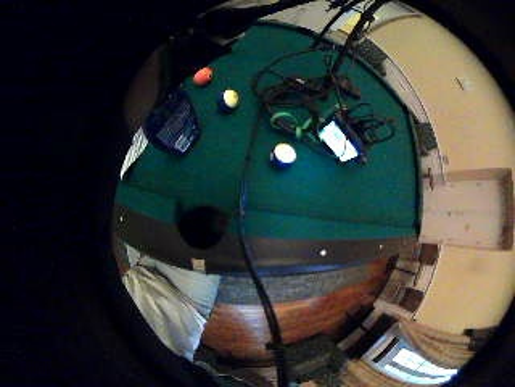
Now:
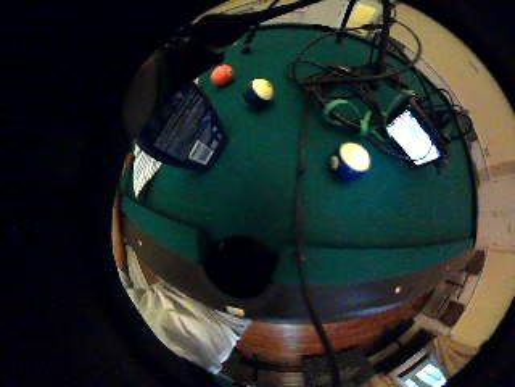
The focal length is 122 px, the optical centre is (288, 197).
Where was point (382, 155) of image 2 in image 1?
[313, 153]
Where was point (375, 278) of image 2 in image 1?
[302, 237]
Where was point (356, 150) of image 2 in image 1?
[285, 149]
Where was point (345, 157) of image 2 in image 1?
[277, 153]
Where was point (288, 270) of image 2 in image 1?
[237, 225]
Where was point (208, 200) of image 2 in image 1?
[183, 179]
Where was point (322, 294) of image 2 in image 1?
[262, 245]
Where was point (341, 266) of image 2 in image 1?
[274, 225]
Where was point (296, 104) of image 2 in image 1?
[254, 111]
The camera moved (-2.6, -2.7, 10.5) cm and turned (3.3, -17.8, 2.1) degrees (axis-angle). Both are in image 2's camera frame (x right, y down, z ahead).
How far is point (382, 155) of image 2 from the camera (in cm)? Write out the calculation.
In image 1: (313, 153)
Lens distortion: too large to triangulate
Depth by eye ≈ 20.9 cm
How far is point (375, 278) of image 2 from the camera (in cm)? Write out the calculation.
In image 1: (302, 237)
Lens distortion: too large to triangulate
Depth by eye ≈ 15.2 cm
